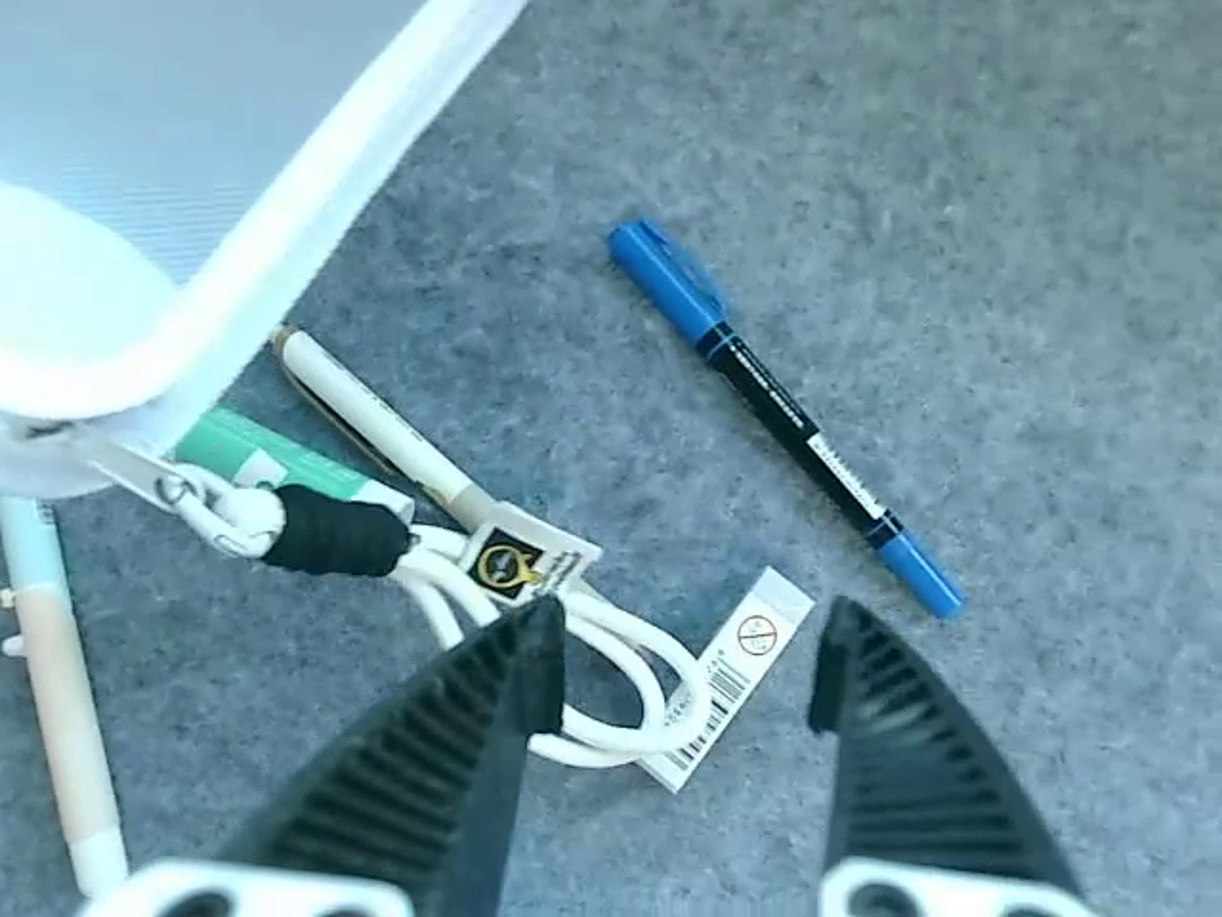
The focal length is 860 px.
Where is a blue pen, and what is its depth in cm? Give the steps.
Location: (783, 411)
Opposite edges: (621, 225), (961, 605)
Apparent size = √((961 - 621)² + (605 - 225)²) = 510 px
Physical size ≈ 14.1 cm
Depth = focal length × physical size / apparent size = 860 × 14.1 / 510 = 23.8 cm
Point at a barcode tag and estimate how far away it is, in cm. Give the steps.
Location: (736, 660)
Opposite edges: (703, 666), (747, 699)
Apparent size = √((747 - 703)² + (699 - 666)²) = 55 px
Physical size ≈ 1.4 cm
Depth = focal length × physical size / apparent size = 860 × 1.4 / 55 = 21.9 cm
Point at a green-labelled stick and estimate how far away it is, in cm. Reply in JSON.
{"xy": [249, 444], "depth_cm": 22.4}
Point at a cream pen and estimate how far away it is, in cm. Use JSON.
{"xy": [373, 425], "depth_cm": 23.4}
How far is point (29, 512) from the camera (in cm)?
22.9
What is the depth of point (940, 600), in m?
0.23
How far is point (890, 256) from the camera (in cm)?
25.7
